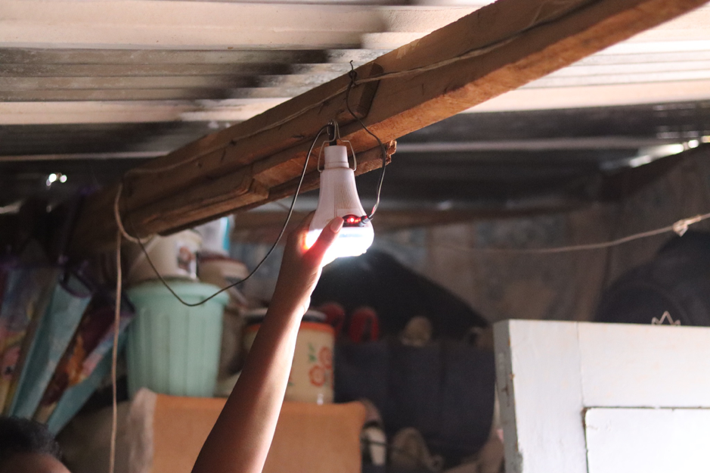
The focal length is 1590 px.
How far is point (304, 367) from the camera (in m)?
2.784
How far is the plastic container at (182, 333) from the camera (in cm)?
272.3
